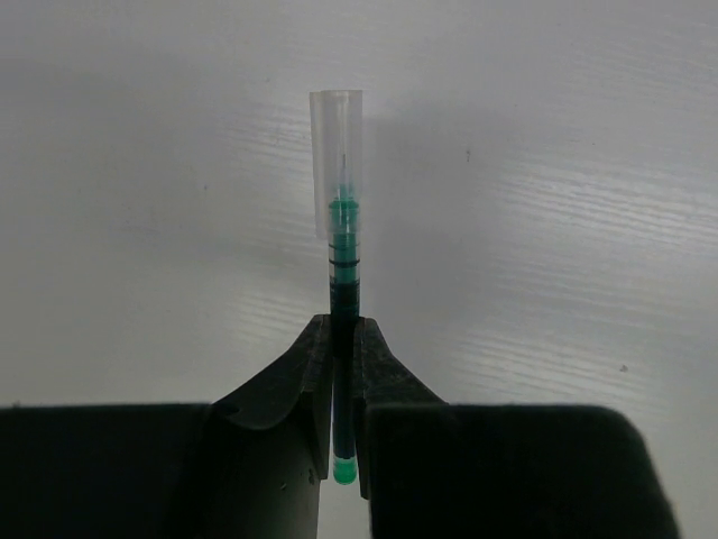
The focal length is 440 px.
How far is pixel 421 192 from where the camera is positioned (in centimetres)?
18.8

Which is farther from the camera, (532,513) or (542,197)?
(542,197)

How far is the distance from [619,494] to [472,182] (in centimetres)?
16.8

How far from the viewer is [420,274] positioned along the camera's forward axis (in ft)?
0.65

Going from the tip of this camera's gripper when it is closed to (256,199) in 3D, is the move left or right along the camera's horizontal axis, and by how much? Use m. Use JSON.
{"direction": "left", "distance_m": 0.040}

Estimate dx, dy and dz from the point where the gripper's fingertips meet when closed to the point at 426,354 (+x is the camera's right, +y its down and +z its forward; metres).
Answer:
(0.036, 0.021, 0.056)

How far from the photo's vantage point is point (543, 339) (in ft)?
0.66

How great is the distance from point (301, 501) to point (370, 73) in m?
0.16

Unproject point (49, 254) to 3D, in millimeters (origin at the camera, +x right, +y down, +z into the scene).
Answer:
(-144, -10, 201)

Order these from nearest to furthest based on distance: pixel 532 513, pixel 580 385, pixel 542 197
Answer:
pixel 532 513
pixel 542 197
pixel 580 385

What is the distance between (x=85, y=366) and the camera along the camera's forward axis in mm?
215

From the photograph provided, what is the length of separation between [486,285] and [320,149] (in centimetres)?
9.4

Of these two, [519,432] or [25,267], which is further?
[25,267]

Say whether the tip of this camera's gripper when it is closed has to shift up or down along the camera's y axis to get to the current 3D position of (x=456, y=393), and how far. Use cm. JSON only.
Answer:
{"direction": "down", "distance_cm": 4.0}

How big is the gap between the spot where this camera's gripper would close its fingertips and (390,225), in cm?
6.0

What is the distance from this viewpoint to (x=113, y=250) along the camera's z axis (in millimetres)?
199

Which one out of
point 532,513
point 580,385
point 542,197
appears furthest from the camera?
point 580,385

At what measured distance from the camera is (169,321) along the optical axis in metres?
0.21

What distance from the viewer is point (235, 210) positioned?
0.19m

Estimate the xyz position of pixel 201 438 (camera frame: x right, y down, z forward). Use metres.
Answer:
(-0.013, 0.013, 0.036)

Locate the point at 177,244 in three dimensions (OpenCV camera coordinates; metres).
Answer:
(-0.083, -0.014, 0.198)

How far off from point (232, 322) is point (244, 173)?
0.07 m

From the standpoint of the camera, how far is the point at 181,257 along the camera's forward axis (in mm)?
200

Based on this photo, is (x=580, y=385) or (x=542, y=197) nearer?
(x=542, y=197)

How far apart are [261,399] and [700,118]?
0.20m

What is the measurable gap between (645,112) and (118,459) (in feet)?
0.69

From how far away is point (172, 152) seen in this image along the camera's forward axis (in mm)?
188
